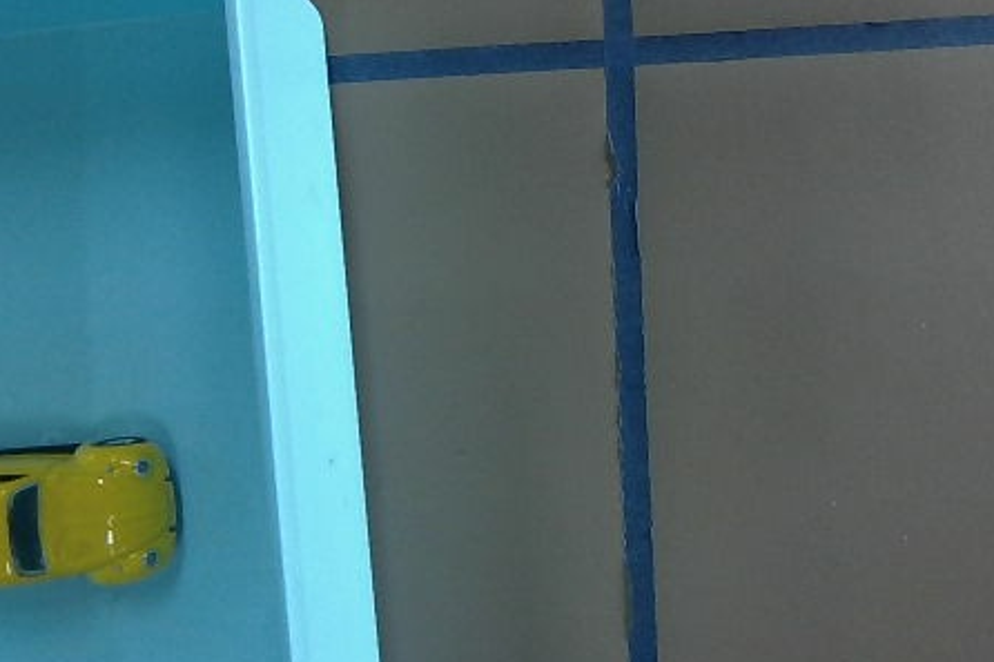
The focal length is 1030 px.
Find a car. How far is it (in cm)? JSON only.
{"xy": [25, 513], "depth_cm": 34.4}
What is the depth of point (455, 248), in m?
0.369
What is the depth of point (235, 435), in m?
0.373
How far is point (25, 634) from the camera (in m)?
0.380
